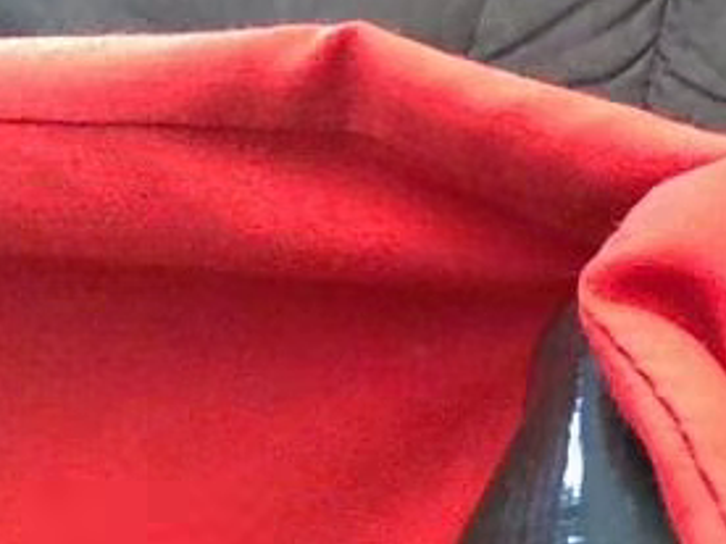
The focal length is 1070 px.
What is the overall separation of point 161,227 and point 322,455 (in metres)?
0.028

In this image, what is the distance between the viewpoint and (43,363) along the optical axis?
0.400 feet

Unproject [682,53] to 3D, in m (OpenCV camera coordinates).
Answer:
(0.223, -0.153, 0.727)

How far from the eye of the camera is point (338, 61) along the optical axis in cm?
8.2

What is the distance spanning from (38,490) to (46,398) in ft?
0.039

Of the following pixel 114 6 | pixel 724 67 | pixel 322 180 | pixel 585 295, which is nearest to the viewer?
pixel 585 295

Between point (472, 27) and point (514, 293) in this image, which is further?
point (472, 27)

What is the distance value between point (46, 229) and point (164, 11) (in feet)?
2.674

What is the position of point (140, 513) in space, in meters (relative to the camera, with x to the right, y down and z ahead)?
(-0.024, 0.027, 0.120)

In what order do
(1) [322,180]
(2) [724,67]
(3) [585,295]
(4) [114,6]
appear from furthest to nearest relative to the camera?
(4) [114,6]
(2) [724,67]
(1) [322,180]
(3) [585,295]

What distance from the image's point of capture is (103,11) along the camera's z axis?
90.2 cm

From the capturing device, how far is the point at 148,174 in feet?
0.302

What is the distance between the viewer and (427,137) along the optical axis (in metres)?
0.083

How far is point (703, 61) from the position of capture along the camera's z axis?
718mm

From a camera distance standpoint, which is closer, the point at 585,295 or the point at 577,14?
the point at 585,295

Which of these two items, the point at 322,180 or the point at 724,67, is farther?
the point at 724,67

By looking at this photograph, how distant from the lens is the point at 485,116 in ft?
0.261

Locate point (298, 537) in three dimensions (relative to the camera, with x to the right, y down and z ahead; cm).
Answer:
(-0.6, 2.7, 10.9)

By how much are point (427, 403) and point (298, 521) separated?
0.020 metres

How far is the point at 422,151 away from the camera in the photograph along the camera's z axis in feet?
0.276

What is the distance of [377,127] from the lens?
0.084 metres
